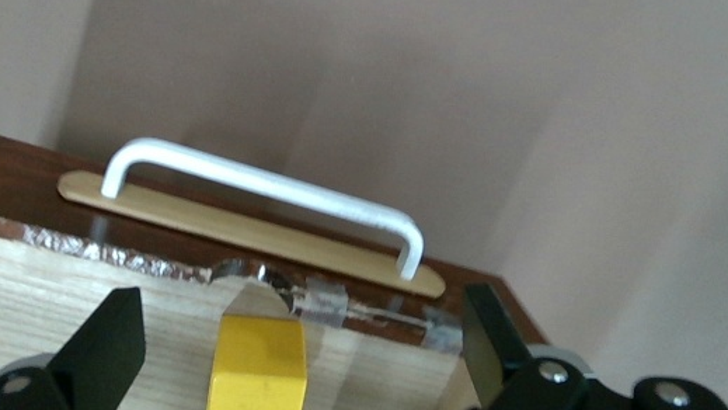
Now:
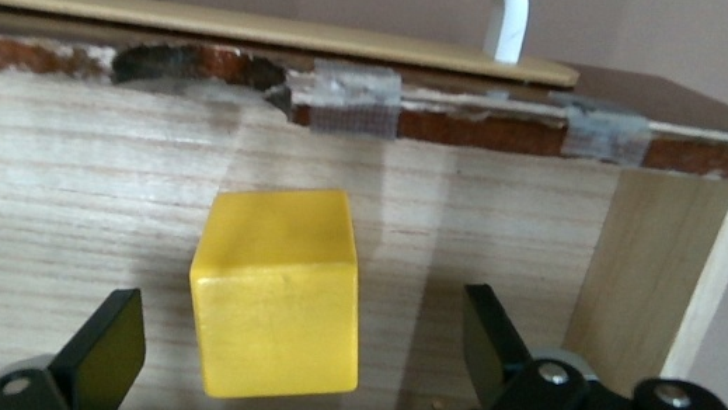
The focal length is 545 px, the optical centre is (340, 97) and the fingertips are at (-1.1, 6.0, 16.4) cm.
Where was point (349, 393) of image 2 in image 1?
out of view
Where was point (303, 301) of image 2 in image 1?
[272, 398]
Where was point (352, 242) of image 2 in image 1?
[304, 359]
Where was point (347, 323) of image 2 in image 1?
out of view
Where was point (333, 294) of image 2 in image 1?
[290, 396]
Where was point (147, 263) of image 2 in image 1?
[167, 351]
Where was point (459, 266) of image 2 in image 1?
[365, 377]
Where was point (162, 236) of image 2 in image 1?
[181, 336]
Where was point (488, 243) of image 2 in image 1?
[385, 365]
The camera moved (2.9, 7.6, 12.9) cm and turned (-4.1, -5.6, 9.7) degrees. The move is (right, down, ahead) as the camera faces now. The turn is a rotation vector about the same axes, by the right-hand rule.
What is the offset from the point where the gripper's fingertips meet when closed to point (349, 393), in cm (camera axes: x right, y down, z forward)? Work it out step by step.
Same point in image 1: out of view, so can't triangulate
Estimated depth ≈ 23.4 cm
Right of the camera = (x − centre x) × depth / focal length = (349 − 340) × 23.4 / 545 = 0.4 cm
Down from the camera = (y − centre y) × depth / focal length = (393 − 97) × 23.4 / 545 = 12.7 cm
From the fingertips = (right, down, depth) − fingertips = (0.4, 12.7, 23.4) − (-1.1, 6.0, 16.4) = (1.5, 6.7, 7.0) cm
Would the fingertips close on that exact spot? no
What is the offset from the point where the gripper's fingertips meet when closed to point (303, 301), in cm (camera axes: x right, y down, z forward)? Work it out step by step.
Same point in image 1: (272, 398)
Lens distortion: small
Without the rotation = (272, 398) rotated by (4.1, 5.6, -9.7) degrees = (373, 351)
Parallax in x = 373 − 303 = 70 px
Pixels from centre = 373 − 340 = 33 px
Depth = (focal length × move right − pixels from centre × move ahead) / parallax = (545 × 2.9 − 33 × 12.9) / 70 = (1580.5 − 425.7) / 70 = 1154.8 / 70 = 16.5 cm
Right of the camera = (x − centre x) × depth / focal length = (303 − 340) × 16.5 / 545 = -1.1 cm
Down from the camera = (y − centre y) × depth / focal length = (301 − 97) × 16.5 / 545 = 6.2 cm
From the fingertips = (right, down, depth) − fingertips = (-1.1, 6.2, 16.5) − (-1.1, 6.0, 16.4) = (0.0, 0.2, 0.1) cm
Would the fingertips close on that exact spot? yes
